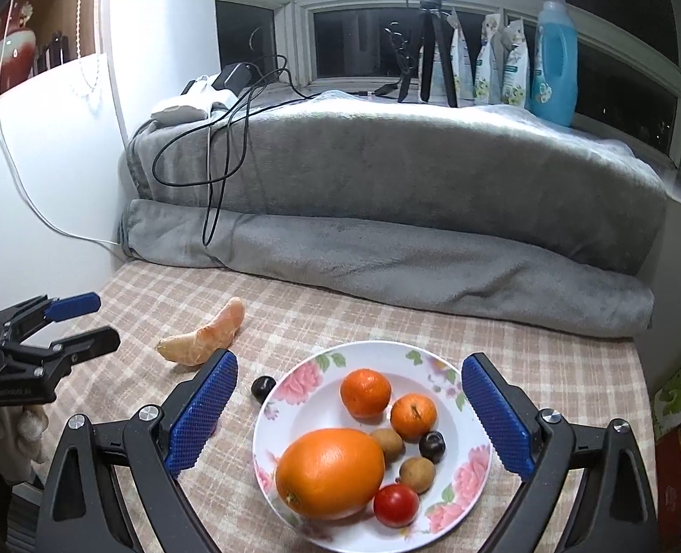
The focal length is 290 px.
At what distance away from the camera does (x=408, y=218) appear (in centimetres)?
31.9

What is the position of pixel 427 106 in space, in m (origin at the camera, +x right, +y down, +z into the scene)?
(0.098, -0.193, 0.278)

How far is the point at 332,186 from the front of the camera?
1.063ft

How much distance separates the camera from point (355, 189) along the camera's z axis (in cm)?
31.7

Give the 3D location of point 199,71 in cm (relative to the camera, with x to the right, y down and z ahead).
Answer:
(-32.8, -46.7, 48.1)

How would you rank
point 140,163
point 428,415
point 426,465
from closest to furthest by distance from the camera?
1. point 426,465
2. point 428,415
3. point 140,163

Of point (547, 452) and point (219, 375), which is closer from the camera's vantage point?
point (547, 452)

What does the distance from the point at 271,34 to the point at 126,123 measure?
707 mm

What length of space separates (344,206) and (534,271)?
0.231 metres

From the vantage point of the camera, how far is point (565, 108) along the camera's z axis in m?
0.355

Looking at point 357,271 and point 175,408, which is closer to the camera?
point 175,408

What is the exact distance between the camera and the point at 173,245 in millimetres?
401

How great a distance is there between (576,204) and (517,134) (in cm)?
10.1

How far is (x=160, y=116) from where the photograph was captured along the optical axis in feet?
1.199

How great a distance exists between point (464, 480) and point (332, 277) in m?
0.248

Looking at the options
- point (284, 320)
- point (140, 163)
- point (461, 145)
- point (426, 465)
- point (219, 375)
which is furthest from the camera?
point (140, 163)

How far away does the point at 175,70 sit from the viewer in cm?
42.0

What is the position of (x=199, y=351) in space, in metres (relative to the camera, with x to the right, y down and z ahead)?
(-0.145, 0.077, 0.265)

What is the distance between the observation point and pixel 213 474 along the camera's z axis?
0.604 ft

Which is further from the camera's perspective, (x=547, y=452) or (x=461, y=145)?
(x=461, y=145)

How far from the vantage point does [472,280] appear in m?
0.288

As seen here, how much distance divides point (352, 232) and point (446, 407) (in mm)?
210

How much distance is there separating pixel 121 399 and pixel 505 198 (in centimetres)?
47.1
